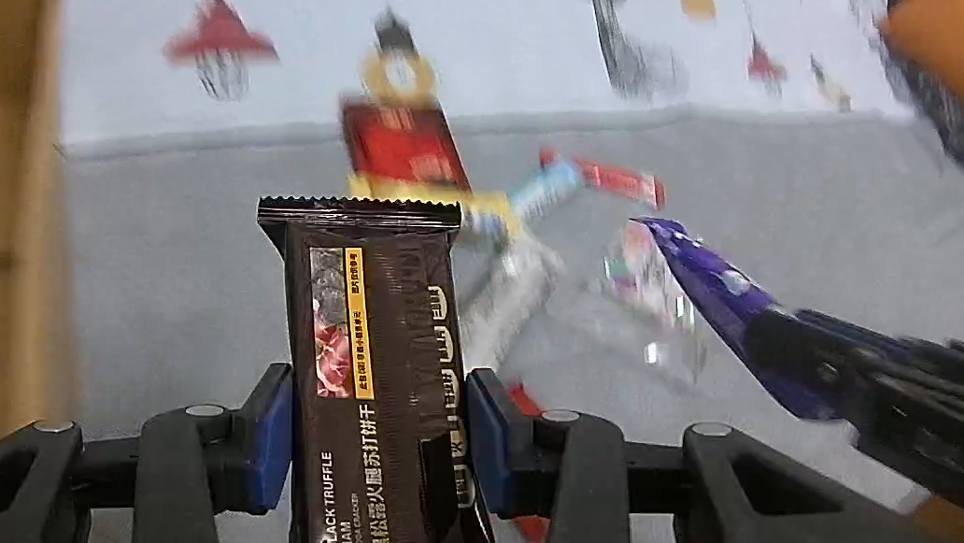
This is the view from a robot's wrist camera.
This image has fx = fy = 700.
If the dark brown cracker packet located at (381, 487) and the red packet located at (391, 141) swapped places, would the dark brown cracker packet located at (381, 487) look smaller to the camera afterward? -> Yes.
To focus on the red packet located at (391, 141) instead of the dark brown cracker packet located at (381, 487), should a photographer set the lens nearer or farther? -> Farther.
